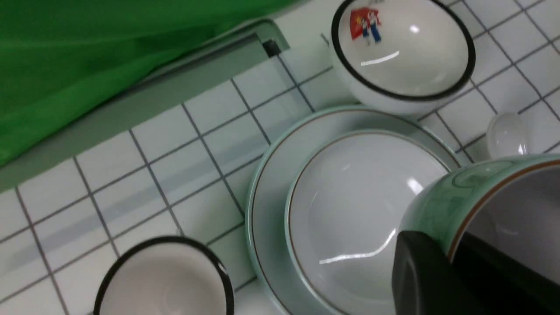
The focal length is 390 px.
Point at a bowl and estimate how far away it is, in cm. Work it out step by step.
Location: (403, 54)
Endpoints: (331, 57), (474, 57)
Size in the image = 474 − 331 = 143 px
Physical size ≈ 11.2 cm
Depth = focal length × physical size ÷ size in the image = 390 × 11.2 ÷ 143 = 30.5 cm
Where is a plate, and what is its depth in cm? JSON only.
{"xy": [343, 119], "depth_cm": 31.8}
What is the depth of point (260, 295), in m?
0.29
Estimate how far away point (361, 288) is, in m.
0.28
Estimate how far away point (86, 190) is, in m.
0.30
